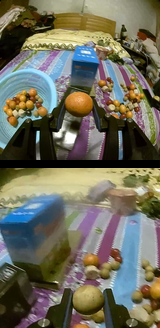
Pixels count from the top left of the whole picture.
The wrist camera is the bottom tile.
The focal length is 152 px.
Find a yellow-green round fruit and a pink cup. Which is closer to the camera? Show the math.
Yellow-green round fruit: pixel (88, 299), depth ≈ 10.6 cm
Pink cup: pixel (121, 201), depth ≈ 60.8 cm
Compare the depths: 10.6 < 60.8
Closer: yellow-green round fruit
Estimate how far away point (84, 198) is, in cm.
76.5
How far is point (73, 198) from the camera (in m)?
0.781
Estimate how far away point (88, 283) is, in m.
0.379
